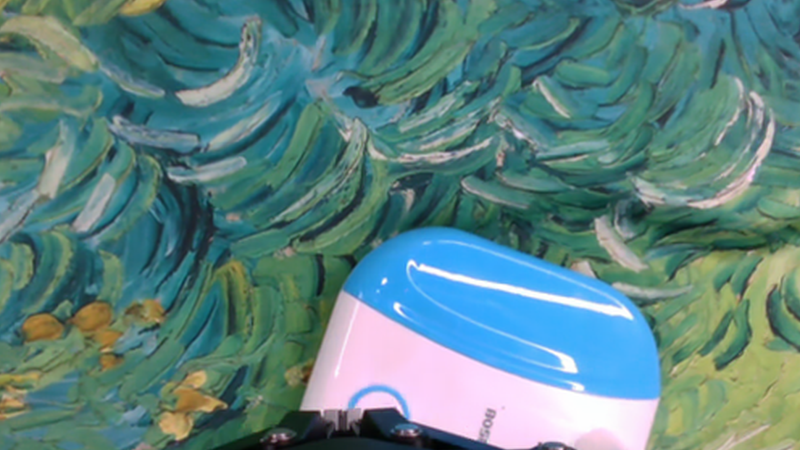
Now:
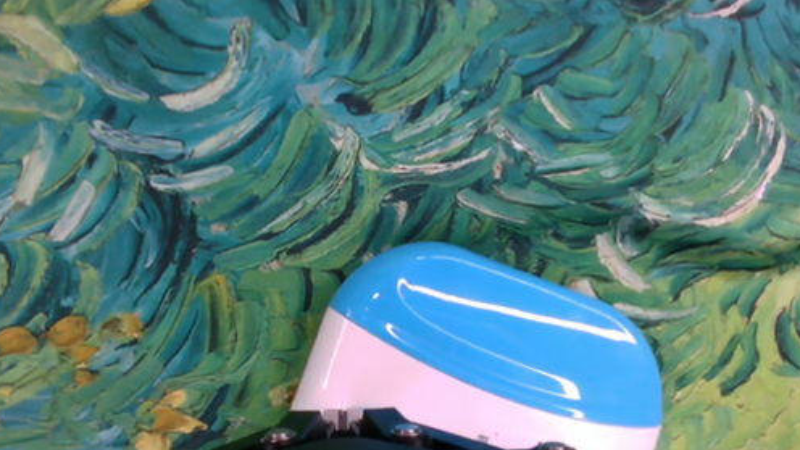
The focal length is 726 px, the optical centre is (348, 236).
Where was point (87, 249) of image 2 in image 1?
[110, 239]
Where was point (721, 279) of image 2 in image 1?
[715, 259]
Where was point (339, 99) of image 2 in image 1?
[347, 92]
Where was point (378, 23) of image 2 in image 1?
[382, 19]
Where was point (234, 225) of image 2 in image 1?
[249, 214]
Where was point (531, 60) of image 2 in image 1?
[530, 52]
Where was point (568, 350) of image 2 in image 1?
[569, 328]
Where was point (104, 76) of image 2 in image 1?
[121, 74]
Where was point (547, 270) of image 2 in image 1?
[549, 252]
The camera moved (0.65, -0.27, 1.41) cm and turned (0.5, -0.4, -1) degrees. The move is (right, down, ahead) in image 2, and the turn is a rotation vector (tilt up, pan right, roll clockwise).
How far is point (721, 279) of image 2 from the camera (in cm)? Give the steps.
In image 1: (715, 259)
Lens distortion: small
Corrected for the turn = (715, 259) rotated by (-0.5, 0.4, 1) degrees = (721, 272)
Disparity in y = 272 - 279 = -7 px, too small to triangulate
Depth ≈ 34.8 cm
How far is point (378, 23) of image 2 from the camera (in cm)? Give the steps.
In image 1: (382, 19)
Lens distortion: small
Corrected for the turn = (382, 19) rotated by (-0.5, 0.4, 1) degrees = (391, 26)
Disparity in x = 391 - 378 = 13 px
Pixels from centre = 391 - 348 = 43 px
Depth = (focal length · move right - pixels from centre · move ahead) / disparity = (726 · 0.65 - 43 · 1.41) / 13 = (471.9 - 60.63) / 13 = 411.27 / 13 = 31.6 cm
